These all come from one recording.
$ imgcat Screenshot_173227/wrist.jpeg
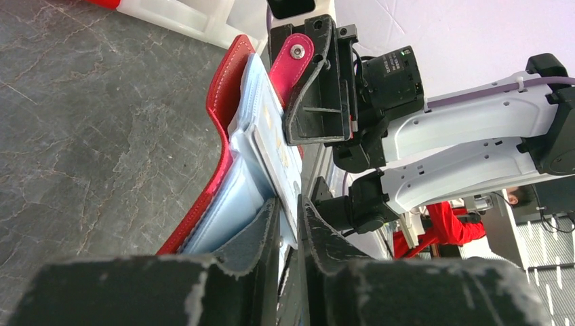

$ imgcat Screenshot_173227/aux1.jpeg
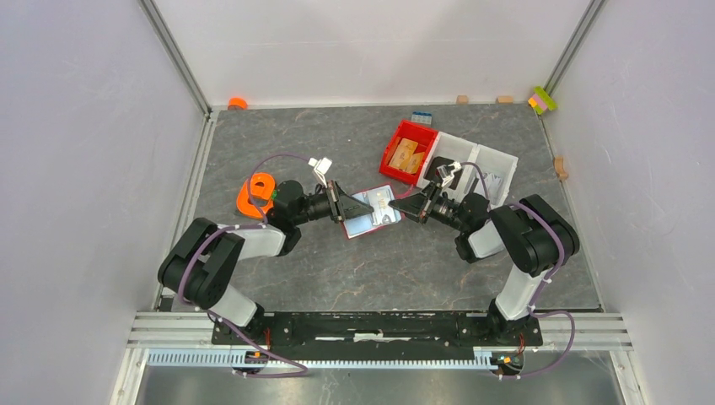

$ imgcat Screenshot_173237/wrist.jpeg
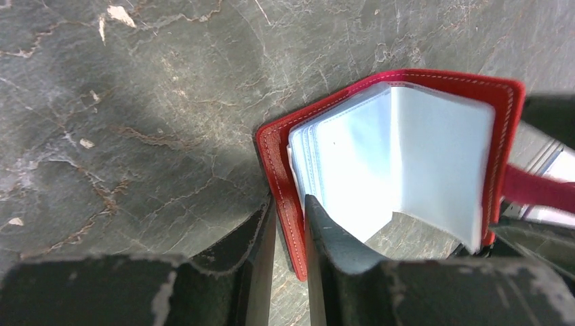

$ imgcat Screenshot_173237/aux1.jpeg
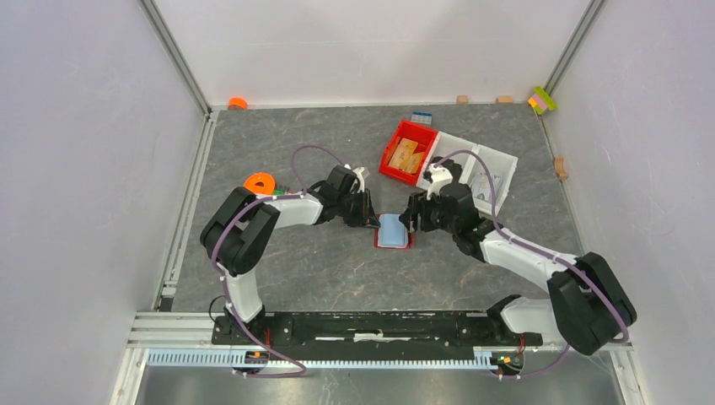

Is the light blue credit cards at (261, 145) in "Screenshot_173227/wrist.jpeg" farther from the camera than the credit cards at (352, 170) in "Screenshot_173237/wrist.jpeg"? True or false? False.
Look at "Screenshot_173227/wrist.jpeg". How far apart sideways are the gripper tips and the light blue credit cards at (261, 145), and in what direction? 1.1 centimetres left.
